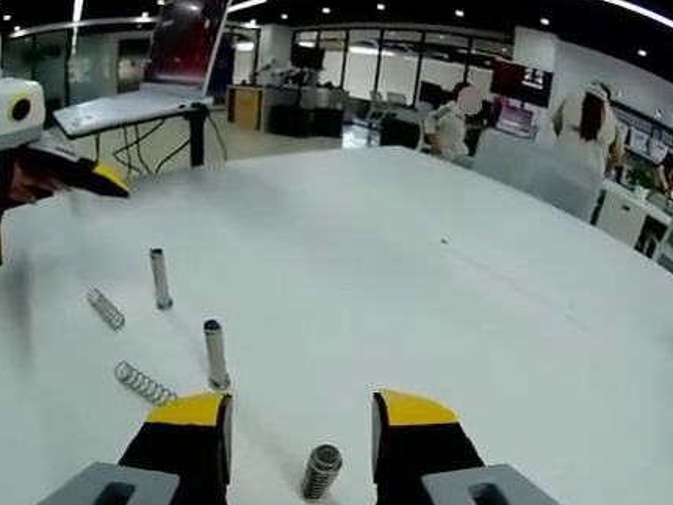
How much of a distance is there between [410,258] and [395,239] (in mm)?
52

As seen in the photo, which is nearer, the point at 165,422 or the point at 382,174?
the point at 165,422

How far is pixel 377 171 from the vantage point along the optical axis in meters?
0.800

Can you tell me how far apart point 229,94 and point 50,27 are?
3.568m

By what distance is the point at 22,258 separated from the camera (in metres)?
0.279

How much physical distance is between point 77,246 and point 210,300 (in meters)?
0.219

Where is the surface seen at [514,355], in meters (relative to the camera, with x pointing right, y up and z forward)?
(0.177, -0.099, 0.283)

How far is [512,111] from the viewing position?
280.2cm

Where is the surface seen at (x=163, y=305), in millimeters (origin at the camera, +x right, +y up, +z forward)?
(-155, -49, 270)

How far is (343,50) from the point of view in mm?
5387

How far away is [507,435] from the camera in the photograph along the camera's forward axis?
0.202m

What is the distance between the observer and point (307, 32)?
5331 mm

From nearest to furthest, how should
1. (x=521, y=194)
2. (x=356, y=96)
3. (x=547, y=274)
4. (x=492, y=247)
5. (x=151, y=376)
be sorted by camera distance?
(x=151, y=376) → (x=547, y=274) → (x=492, y=247) → (x=521, y=194) → (x=356, y=96)

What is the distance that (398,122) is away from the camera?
454.0 cm

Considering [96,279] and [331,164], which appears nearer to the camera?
[96,279]

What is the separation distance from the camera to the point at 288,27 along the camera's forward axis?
204.15 inches

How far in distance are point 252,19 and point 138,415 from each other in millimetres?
6532

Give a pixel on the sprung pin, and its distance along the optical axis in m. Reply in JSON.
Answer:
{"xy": [320, 471], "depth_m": 0.133}
